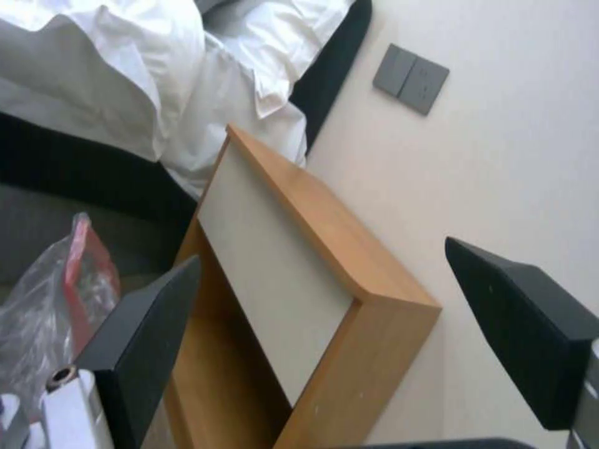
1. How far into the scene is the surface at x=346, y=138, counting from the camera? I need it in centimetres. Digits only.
84.3
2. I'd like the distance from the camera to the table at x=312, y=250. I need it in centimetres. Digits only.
42.9
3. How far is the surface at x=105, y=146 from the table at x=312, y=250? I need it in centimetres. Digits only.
42.2
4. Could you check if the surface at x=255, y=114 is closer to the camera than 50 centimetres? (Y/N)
N
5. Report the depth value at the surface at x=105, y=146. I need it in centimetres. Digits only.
55.6
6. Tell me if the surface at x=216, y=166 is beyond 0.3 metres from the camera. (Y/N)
Y
